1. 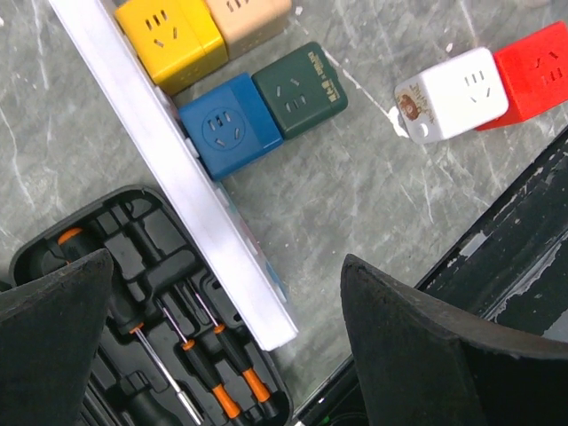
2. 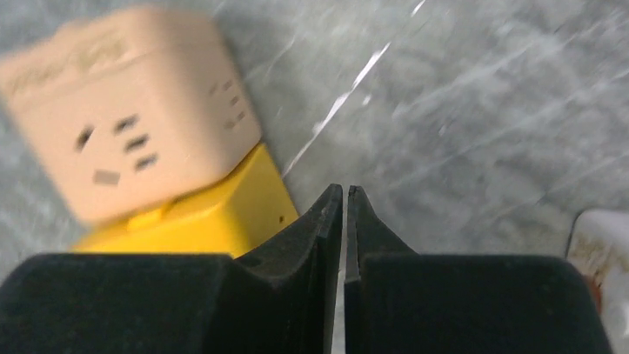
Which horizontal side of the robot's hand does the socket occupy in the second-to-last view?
right
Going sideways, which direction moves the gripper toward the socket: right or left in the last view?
left
